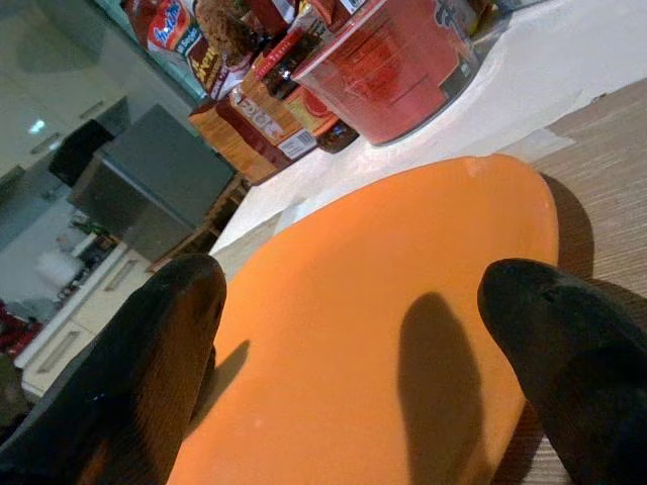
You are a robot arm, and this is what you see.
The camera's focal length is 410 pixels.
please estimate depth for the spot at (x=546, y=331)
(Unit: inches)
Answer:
2.9 in.
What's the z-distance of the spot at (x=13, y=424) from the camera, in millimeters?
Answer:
187 mm.
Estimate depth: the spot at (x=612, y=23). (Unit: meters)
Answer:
0.207 m.
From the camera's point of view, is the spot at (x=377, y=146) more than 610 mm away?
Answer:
Nope.
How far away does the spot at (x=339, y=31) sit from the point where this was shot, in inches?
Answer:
10.4 in.
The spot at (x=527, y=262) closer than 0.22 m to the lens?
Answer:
Yep.
